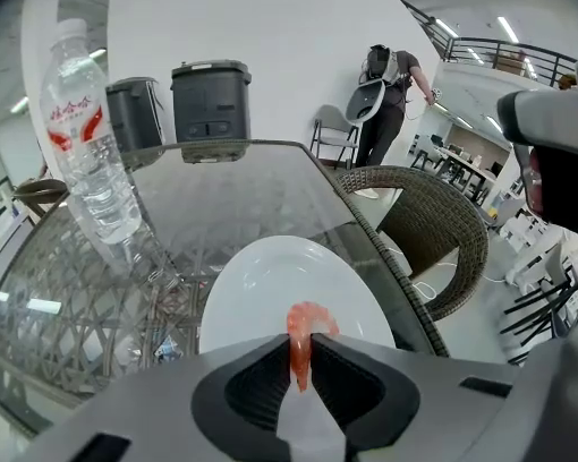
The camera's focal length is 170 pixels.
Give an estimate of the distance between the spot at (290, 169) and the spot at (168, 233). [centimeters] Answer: approximately 25.0 centimeters
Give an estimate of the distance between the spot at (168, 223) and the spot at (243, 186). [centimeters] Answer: approximately 12.7 centimeters
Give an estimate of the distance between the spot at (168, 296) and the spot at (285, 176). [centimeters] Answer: approximately 26.4 centimeters
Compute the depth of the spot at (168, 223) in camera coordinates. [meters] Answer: approximately 0.189 meters
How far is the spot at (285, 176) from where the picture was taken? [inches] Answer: approximately 12.4 inches
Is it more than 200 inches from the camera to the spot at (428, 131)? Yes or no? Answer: no
